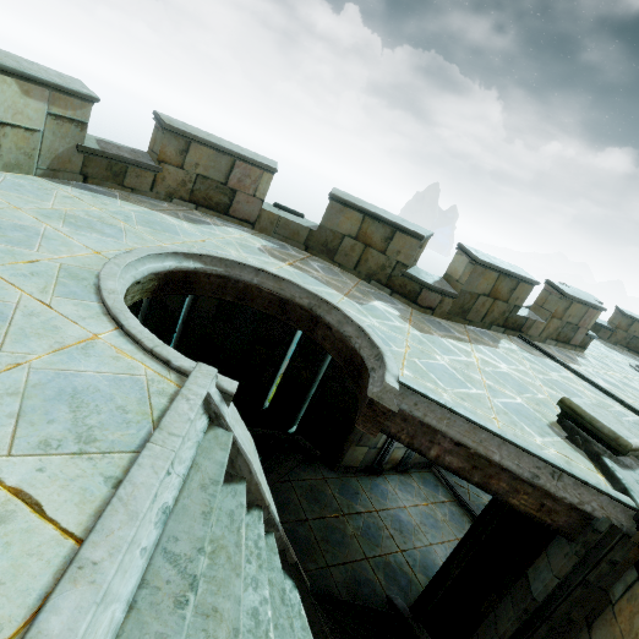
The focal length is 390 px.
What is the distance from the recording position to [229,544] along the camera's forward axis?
258 centimetres

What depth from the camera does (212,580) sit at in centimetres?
234

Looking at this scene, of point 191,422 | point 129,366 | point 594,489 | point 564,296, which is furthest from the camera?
point 564,296

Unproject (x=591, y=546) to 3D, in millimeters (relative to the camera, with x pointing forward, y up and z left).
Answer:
(4241, -2260, -2729)

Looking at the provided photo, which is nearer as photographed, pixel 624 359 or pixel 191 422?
pixel 191 422

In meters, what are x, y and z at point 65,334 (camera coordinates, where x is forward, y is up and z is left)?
(2.88, -0.11, 1.91)

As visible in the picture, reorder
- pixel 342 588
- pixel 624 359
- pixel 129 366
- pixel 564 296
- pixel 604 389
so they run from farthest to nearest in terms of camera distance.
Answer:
pixel 624 359 → pixel 564 296 → pixel 604 389 → pixel 342 588 → pixel 129 366

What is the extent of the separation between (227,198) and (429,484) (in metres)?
8.97

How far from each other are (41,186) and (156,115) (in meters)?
2.69

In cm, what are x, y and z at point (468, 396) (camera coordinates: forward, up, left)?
(522, -96, -191)

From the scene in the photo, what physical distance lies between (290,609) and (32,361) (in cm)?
250

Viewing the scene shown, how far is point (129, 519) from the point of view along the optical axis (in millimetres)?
1828

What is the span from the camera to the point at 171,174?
740 centimetres

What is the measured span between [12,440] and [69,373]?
2.03 ft

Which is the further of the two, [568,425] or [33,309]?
[568,425]

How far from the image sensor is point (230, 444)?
114 inches

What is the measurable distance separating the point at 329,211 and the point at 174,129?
11.5 feet

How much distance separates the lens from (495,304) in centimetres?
904

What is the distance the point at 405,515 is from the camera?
9531mm

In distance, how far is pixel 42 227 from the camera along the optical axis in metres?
4.29

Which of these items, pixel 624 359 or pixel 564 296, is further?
pixel 624 359

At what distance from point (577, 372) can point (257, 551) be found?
28.4 ft

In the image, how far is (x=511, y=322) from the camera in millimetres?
9701
